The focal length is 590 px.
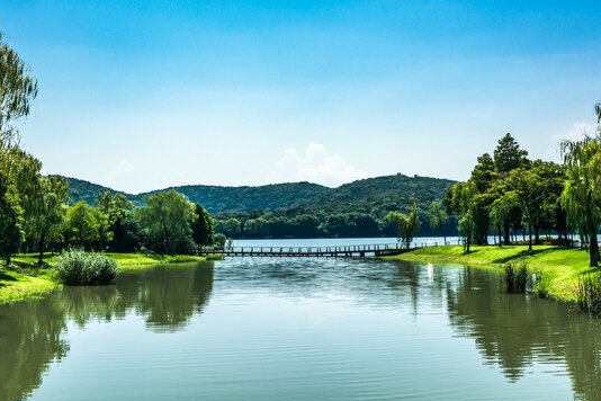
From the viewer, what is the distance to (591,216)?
42041mm

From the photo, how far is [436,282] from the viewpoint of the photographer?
52.2 meters

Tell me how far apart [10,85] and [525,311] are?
88.2 ft

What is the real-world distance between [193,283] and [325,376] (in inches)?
1575

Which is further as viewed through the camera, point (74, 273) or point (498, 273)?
point (498, 273)

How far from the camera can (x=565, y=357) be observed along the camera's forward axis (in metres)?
19.1

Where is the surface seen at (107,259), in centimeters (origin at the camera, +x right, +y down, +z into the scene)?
(-1719, 527, 5242)

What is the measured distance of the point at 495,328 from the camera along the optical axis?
1007 inches

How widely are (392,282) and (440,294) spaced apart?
1308 centimetres

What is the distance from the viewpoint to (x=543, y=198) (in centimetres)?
7932

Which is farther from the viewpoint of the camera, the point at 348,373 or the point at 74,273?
the point at 74,273

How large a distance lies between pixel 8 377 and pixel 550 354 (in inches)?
678

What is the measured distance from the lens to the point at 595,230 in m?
42.5

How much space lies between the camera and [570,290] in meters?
36.2

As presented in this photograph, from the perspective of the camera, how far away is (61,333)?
25.6m

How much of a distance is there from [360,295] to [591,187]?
16.7 metres

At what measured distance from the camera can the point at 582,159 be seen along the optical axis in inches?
1608

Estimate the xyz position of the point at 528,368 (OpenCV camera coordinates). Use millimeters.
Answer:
(6855, 5063, 17545)

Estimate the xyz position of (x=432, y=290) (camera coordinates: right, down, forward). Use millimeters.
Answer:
(10100, 6840, 44698)

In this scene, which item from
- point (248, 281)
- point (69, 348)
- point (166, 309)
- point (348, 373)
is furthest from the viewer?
point (248, 281)

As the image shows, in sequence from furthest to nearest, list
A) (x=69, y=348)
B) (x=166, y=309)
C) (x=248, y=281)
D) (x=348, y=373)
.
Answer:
(x=248, y=281) → (x=166, y=309) → (x=69, y=348) → (x=348, y=373)

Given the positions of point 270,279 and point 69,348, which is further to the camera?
point 270,279

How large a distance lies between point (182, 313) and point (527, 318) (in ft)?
59.3
